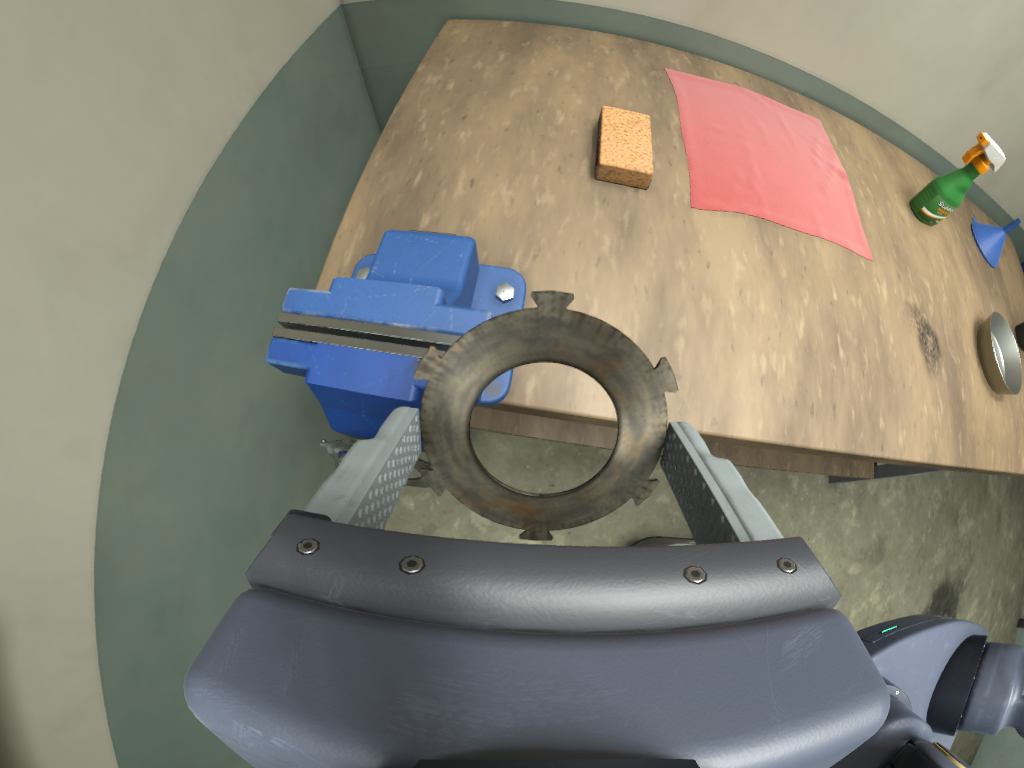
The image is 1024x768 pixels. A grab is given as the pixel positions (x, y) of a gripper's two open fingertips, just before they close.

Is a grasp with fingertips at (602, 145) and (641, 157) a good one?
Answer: No

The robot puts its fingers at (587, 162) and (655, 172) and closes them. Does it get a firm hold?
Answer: Yes

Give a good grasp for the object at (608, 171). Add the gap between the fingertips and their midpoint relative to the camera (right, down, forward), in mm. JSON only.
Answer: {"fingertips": [[588, 144], [655, 157]], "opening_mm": 81, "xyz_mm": [130, -275, 427]}

